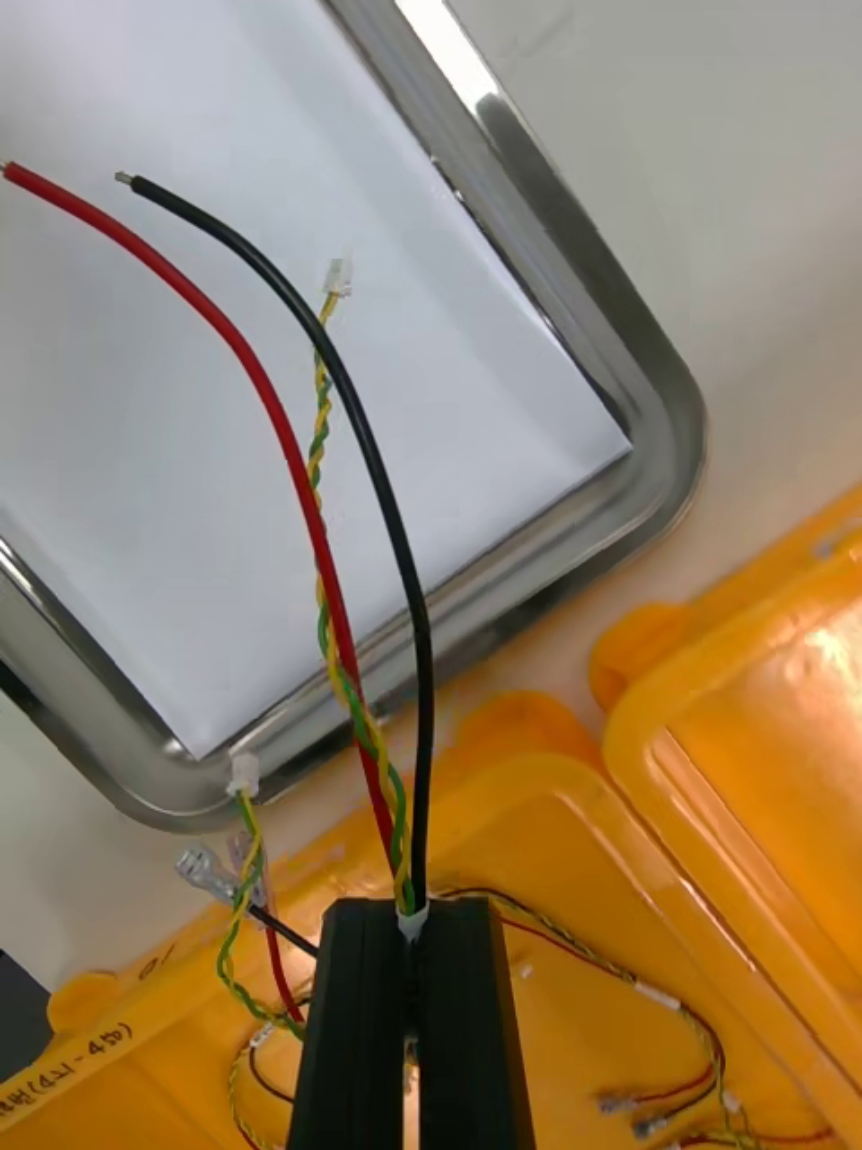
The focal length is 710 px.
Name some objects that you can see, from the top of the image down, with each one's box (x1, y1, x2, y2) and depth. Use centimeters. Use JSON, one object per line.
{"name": "metal tray", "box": [0, 0, 706, 832], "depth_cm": 20.8}
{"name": "orange plastic bin", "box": [593, 491, 862, 1098], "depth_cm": 28.2}

